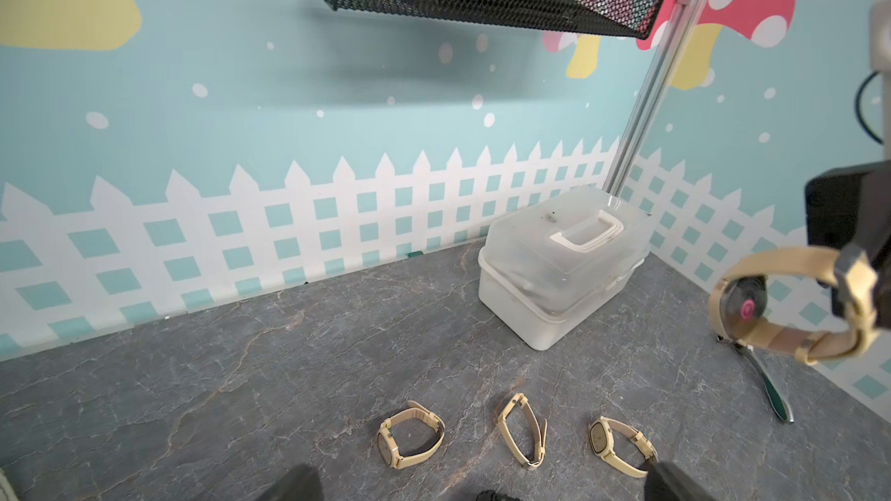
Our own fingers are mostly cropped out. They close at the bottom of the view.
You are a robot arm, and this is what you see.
Aligning the claw with the strap at (838, 268) in the end effector's frame takes 138 millimeters right and 38 millimeters up.
From the end effector fingertips to the beige watch at (599, 434) it is 331 millimeters.
The forward offset of the strap at (838, 268) from the gripper's fingertips along the tool axis is 57 millimeters.
The side-to-side move that centers the gripper on the tan watch at (414, 412) is 70 millimeters left.
Moving straight along its axis, the tool tip reaches the level of the tan watch at (414, 412) after 214 millimeters.
